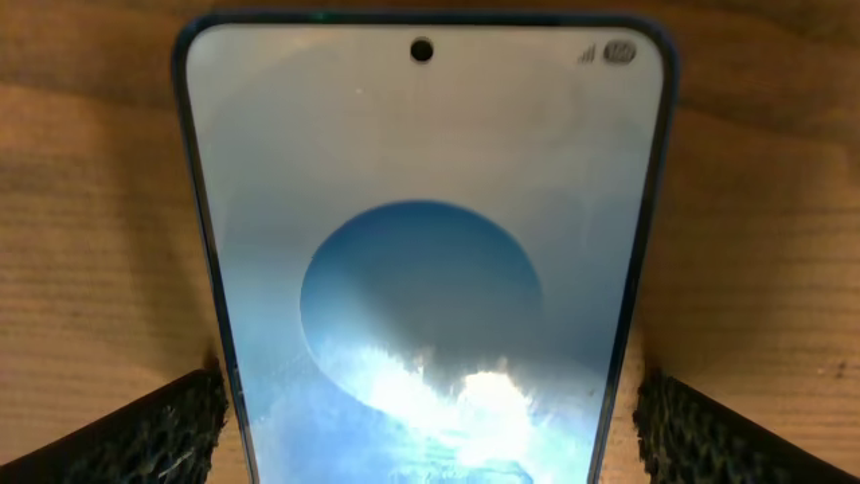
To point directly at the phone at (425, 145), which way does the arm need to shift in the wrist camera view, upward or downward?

up

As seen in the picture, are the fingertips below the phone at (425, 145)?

yes

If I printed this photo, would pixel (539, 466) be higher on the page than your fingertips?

no

